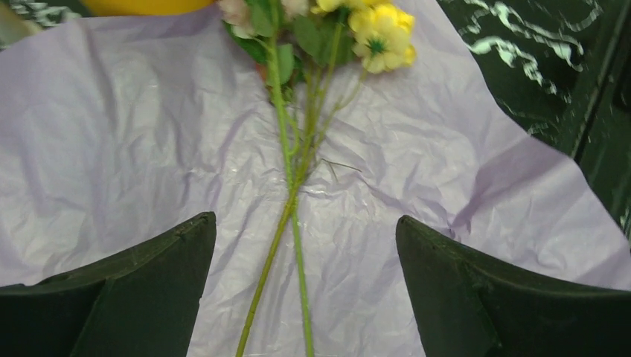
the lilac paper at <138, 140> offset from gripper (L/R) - 14.3cm to the left
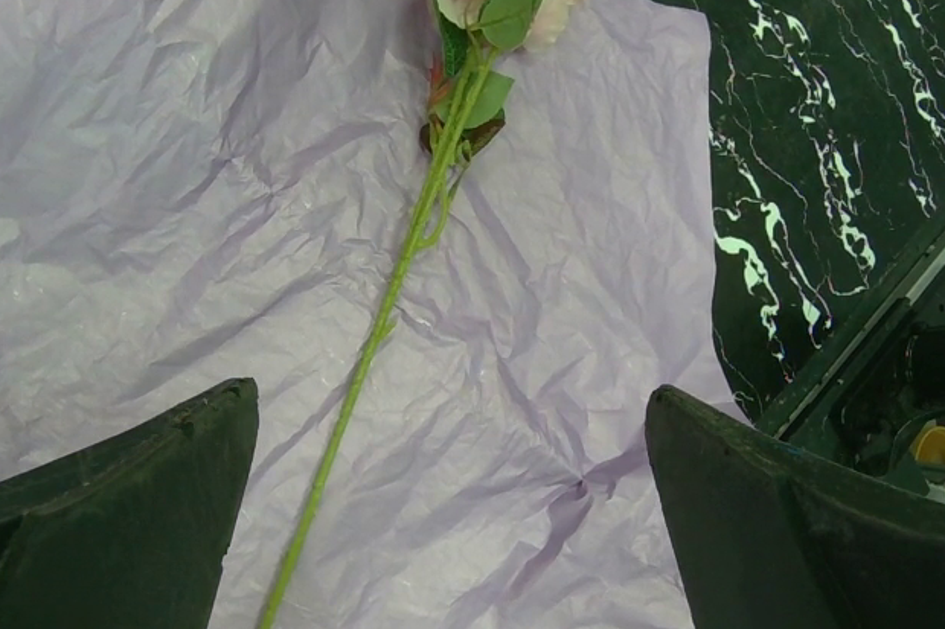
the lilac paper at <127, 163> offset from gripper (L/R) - 13.9cm to the left
